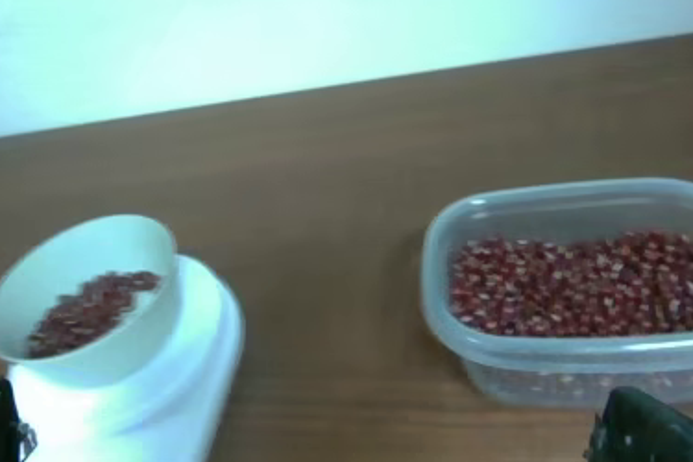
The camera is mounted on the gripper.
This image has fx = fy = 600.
<question>Give the up/down error between the gripper's forward axis and the scale near (124, 433), measured in the wrist camera view. (in cm) Format: JSON Use signs: + is up.</question>
<answer>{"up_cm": -19.6}</answer>
<question>What is the fingertip distance to the white bowl near (124, 243)? (in cm) Format: JSON</question>
<answer>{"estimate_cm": 33.7}</answer>
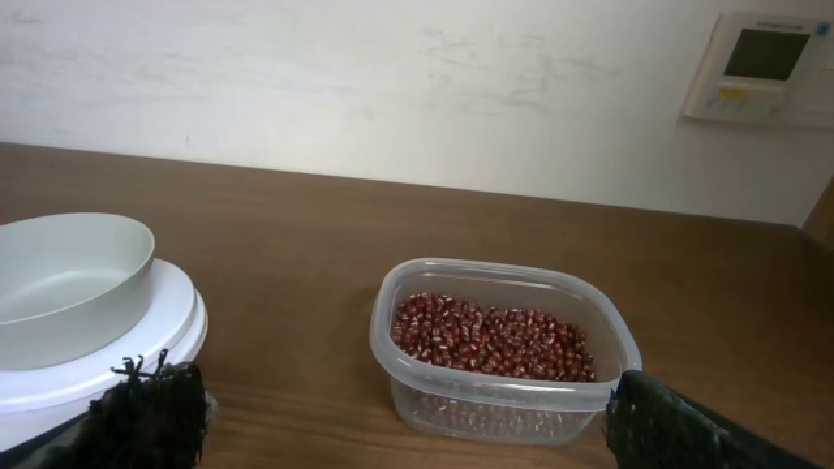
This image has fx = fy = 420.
<question>What is the fingertip distance to the bowl near (76, 255)? (in cm) Format: JSON</question>
<answer>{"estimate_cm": 32.6}</answer>
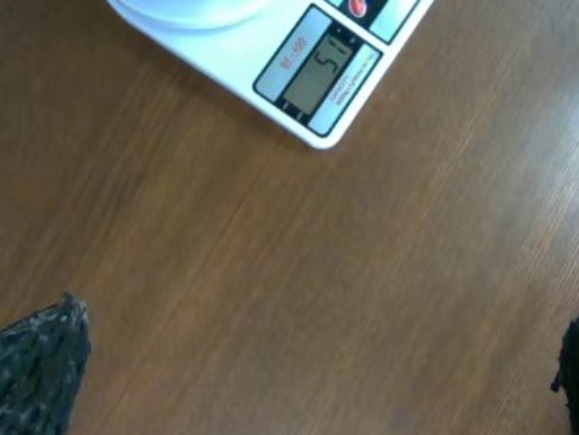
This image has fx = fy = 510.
<question>What is the fingertip distance to the scale near (298, 47)? (in cm) Format: JSON</question>
<answer>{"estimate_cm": 24.5}</answer>
